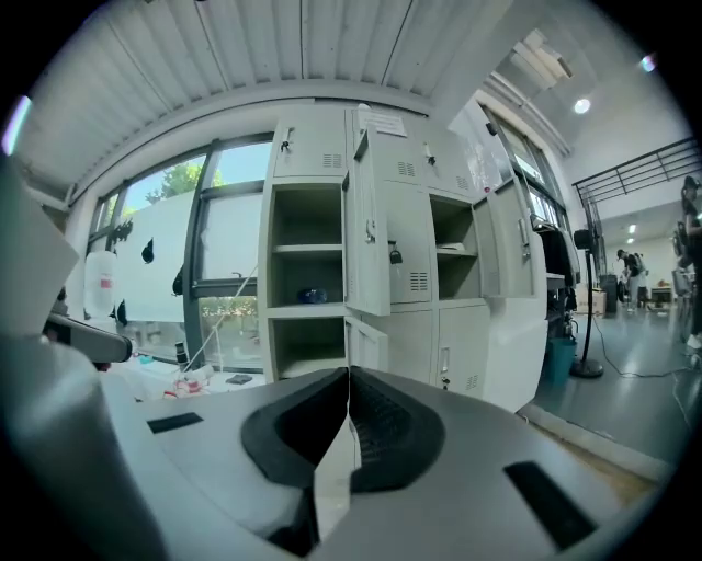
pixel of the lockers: (409, 259)
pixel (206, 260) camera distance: 43.7 inches.
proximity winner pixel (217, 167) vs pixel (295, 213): Pixel (295, 213).
